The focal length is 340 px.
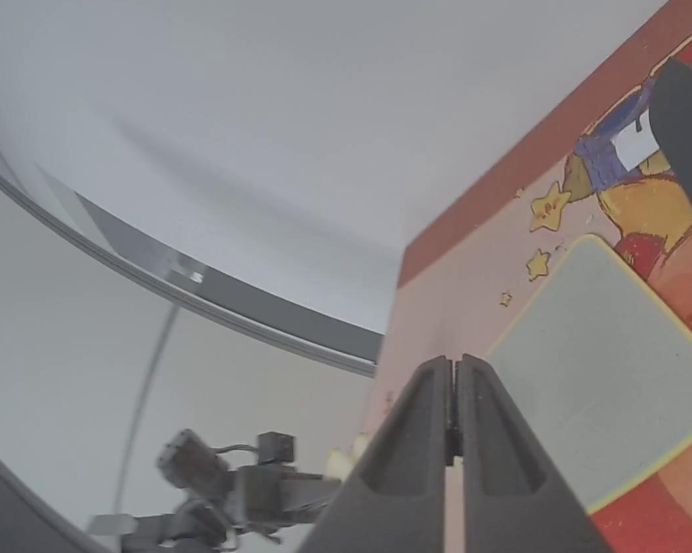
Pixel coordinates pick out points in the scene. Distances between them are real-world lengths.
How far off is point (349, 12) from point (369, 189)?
0.34m

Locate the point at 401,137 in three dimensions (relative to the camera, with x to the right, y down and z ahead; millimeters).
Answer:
(82, -222, 520)

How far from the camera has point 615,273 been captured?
0.872 ft

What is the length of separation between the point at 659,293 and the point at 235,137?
742 mm

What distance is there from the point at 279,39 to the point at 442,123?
28.1 cm

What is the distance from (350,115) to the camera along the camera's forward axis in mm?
520

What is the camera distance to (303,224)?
870mm

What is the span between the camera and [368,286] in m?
1.05

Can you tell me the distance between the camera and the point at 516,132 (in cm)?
42.4

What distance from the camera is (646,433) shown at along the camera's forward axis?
0.624ft

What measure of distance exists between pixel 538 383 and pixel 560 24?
0.42 metres

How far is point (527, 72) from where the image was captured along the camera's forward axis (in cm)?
33.9

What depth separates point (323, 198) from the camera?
74.9cm

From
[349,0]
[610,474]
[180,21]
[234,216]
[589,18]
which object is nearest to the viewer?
[610,474]

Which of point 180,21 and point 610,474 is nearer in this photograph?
point 610,474

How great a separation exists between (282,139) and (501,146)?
0.41m

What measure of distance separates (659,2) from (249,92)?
2.087ft

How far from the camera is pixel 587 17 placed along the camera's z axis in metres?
0.24

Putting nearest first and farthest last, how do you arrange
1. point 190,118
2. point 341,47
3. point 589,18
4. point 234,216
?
point 589,18 → point 341,47 → point 190,118 → point 234,216

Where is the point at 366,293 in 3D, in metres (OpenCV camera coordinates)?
(0.061, 0.052, 1.096)

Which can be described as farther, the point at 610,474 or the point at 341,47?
the point at 341,47

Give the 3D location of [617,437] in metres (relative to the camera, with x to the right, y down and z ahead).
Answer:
(0.203, 0.147, 0.218)

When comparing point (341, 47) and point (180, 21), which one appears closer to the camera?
point (341, 47)
